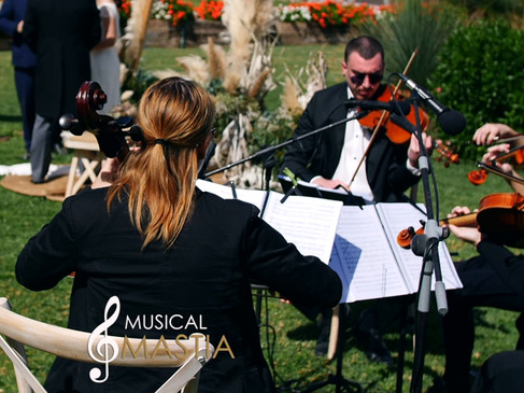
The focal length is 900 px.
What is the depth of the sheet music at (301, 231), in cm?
330.1
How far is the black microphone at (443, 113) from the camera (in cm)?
305.5
